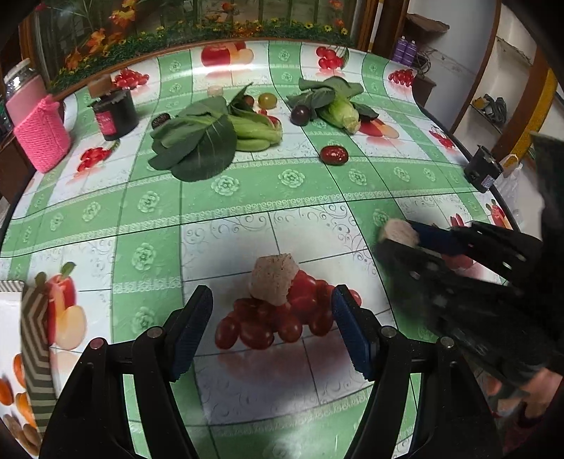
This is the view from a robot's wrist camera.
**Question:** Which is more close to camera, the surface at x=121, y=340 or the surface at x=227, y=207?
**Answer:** the surface at x=121, y=340

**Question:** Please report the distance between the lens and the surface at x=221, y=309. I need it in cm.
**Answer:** 12.5 cm

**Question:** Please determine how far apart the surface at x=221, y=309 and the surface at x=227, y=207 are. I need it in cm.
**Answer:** 7.7 cm

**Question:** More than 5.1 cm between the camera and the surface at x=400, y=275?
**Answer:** yes

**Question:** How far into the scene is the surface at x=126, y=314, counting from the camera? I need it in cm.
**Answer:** 11.5 cm

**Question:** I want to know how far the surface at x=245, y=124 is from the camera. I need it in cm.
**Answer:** 18.3 cm

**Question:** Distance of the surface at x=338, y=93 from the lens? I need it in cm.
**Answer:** 23.2 cm

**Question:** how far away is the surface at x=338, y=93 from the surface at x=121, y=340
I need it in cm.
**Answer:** 33.7 cm

